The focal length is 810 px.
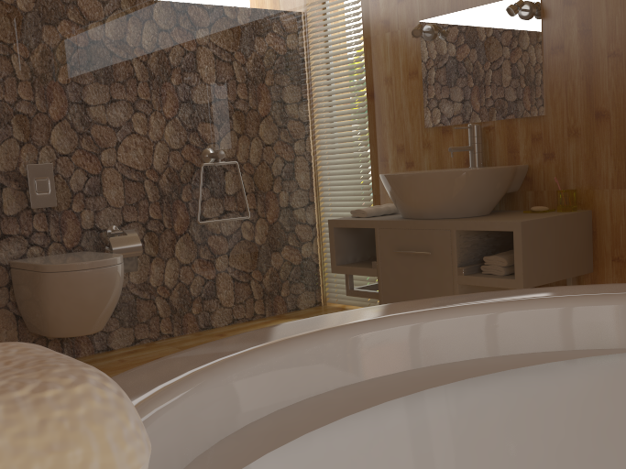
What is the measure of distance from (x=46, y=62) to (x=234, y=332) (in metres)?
1.60

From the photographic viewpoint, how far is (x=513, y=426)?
0.82 meters

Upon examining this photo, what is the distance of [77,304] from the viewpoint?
3.39 meters

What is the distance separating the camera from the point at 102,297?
343 cm

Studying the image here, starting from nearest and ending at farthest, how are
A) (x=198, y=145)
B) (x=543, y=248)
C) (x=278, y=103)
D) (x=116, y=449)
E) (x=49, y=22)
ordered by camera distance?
1. (x=116, y=449)
2. (x=543, y=248)
3. (x=49, y=22)
4. (x=198, y=145)
5. (x=278, y=103)

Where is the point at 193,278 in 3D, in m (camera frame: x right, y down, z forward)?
(-0.63, 0.23, 4.27)

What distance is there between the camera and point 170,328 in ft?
13.7

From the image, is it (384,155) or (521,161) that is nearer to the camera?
(521,161)

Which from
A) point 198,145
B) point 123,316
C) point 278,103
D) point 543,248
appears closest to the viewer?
point 543,248

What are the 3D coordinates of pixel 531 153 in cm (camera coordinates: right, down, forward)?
(97, -36, 366)

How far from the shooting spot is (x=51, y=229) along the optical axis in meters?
3.77

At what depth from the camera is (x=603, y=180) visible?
3.40 metres

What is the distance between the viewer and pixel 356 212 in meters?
3.98

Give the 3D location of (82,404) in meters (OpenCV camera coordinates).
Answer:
(-0.09, 0.07, 0.32)

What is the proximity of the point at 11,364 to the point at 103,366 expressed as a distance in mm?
3447

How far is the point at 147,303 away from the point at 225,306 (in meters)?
0.47

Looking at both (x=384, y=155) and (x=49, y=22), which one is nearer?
(x=49, y=22)

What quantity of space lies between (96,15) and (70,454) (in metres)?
3.88

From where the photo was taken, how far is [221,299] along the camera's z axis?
172 inches

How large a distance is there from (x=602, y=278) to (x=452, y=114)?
1.08 metres

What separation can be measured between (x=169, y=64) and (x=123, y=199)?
731mm

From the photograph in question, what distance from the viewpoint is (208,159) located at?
14.0ft
